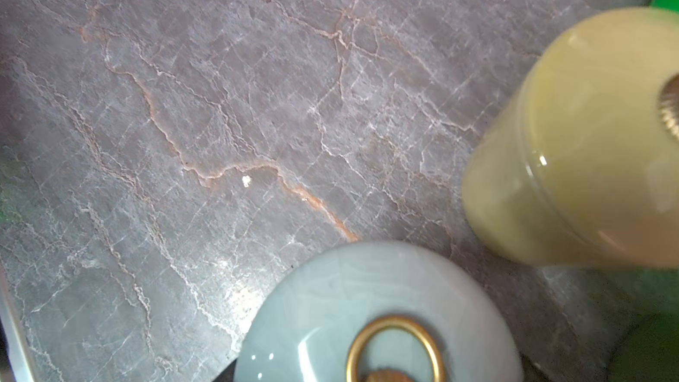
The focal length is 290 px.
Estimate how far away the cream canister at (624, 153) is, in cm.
8.6
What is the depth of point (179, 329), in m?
0.17
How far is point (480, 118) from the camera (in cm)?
18.3
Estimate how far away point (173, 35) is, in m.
0.20
